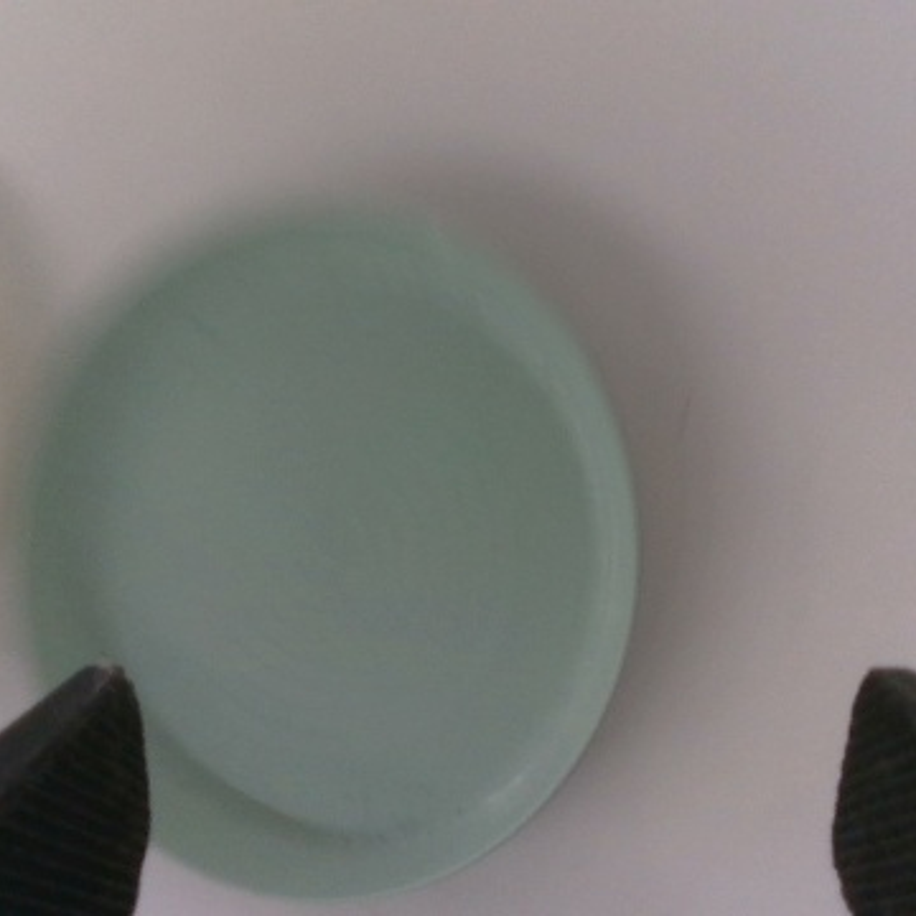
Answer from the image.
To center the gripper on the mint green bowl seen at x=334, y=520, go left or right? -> Looks like left.
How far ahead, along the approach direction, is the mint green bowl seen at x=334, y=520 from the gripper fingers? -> Looks like 19.8 centimetres.
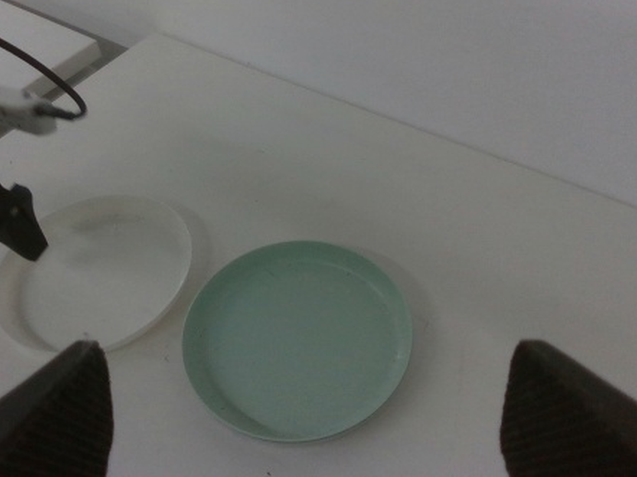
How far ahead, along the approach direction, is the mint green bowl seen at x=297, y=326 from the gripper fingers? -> Looks like 38.4 centimetres.
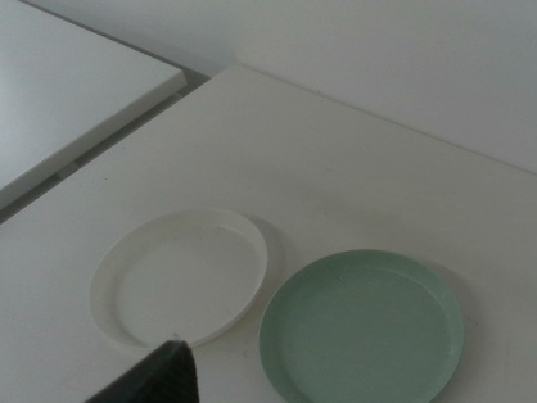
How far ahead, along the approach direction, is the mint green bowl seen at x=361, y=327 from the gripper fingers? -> Looks like 38.4 centimetres.
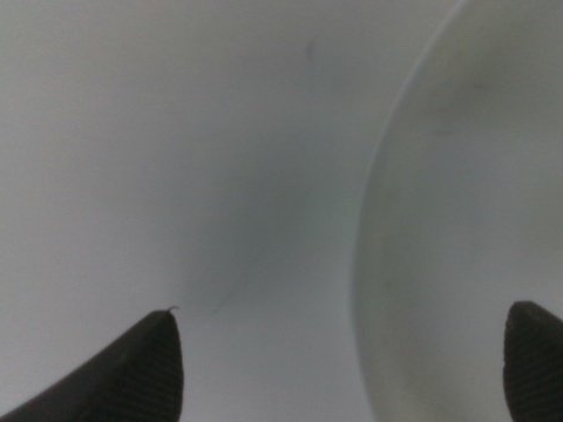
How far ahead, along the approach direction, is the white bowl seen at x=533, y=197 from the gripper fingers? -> Looks like 3.1 centimetres.
